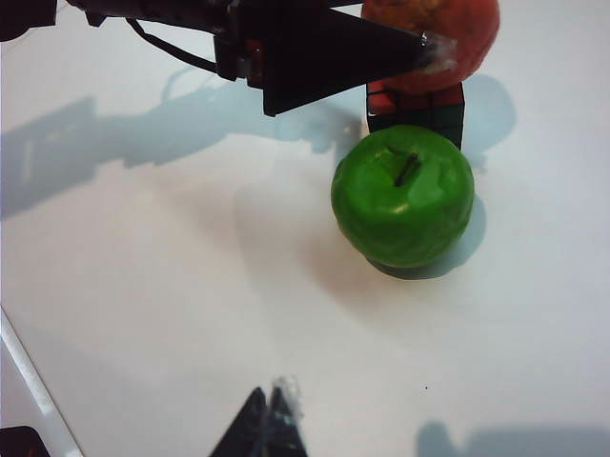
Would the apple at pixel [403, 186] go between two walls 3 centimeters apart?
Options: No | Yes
No

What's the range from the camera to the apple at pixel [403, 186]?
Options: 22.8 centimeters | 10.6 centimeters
22.8 centimeters

